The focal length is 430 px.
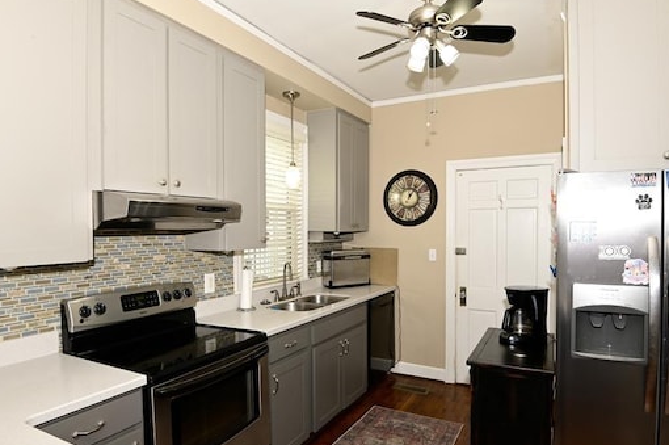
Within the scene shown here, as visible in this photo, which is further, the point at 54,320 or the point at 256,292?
the point at 256,292

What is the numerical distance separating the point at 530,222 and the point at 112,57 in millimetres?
3253

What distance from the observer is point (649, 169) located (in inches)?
68.6

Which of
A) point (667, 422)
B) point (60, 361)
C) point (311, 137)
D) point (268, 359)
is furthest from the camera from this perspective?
point (311, 137)

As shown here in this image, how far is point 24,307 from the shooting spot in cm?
191

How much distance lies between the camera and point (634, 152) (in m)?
1.82

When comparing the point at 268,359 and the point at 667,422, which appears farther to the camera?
the point at 268,359

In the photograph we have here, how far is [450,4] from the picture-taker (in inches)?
75.5

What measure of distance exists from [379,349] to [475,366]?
1.91 metres

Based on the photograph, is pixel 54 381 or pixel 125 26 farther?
pixel 125 26

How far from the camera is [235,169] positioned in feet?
8.65

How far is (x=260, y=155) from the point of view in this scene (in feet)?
9.34

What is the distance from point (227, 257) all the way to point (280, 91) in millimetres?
1347

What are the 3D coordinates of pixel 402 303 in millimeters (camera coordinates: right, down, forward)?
(679, 817, 4238)

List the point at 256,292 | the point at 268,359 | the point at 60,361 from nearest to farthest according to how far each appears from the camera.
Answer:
the point at 60,361 < the point at 268,359 < the point at 256,292

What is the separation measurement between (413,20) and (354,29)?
32.6 inches

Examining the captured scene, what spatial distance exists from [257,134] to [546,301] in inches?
78.8

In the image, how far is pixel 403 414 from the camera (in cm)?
331

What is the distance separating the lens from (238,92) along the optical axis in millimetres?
2679

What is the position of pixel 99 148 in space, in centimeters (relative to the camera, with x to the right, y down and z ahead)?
(-101, -31, 190)

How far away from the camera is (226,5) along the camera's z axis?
260 cm

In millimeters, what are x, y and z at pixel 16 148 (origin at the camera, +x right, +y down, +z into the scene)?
(-1151, -263, 1620)

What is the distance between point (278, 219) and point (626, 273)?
8.52 ft
